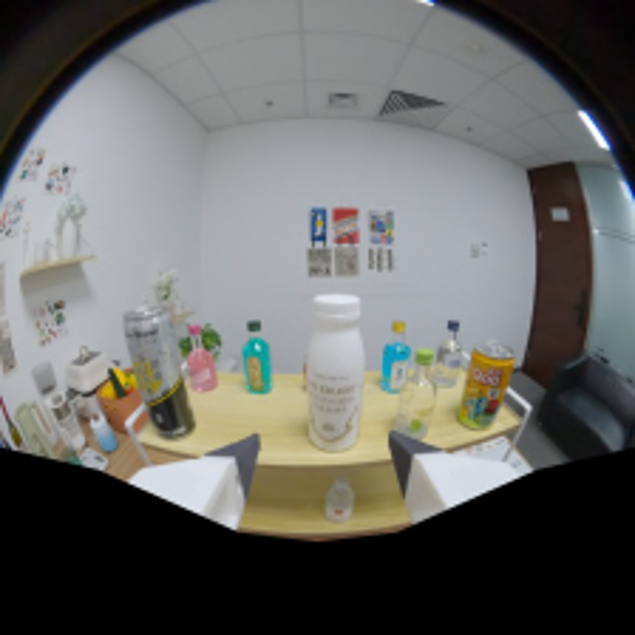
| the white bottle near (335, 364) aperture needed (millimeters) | 48 |
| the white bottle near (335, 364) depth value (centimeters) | 20 |
